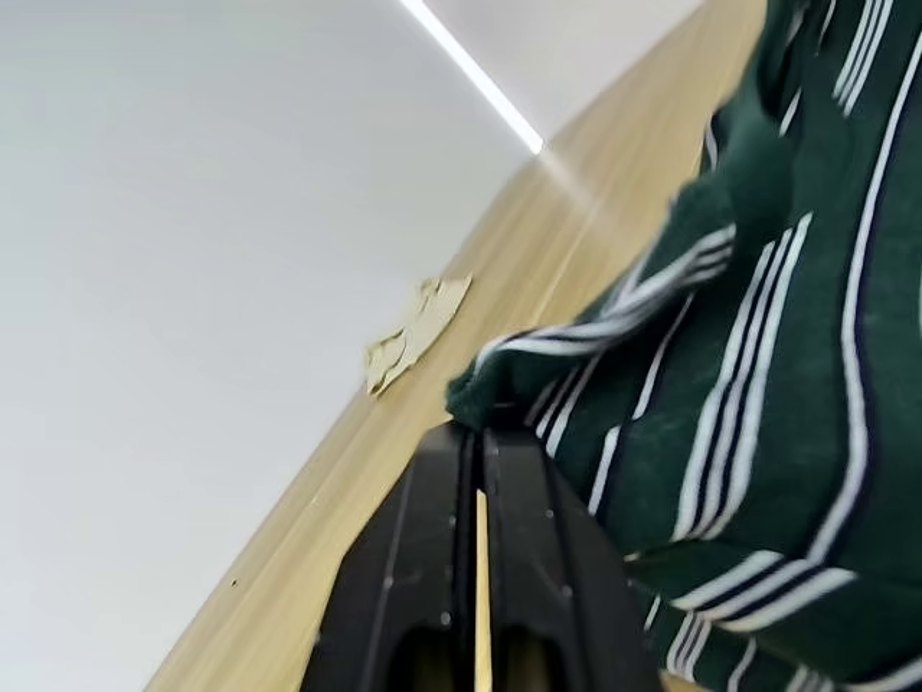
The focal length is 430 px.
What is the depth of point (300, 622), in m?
0.335
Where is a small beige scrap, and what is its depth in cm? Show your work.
Pixel: (395, 352)
Edge pixels: (366, 383), (455, 280)
Size in the image = sqrt((455 - 366)^2 + (383 - 280)^2) = 136 px
Physical size ≈ 21.5 cm
Depth = focal length * physical size / size in the image = 430 * 21.5 / 136 = 68.0 cm
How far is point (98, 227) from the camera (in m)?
0.530
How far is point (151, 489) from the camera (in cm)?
53.4
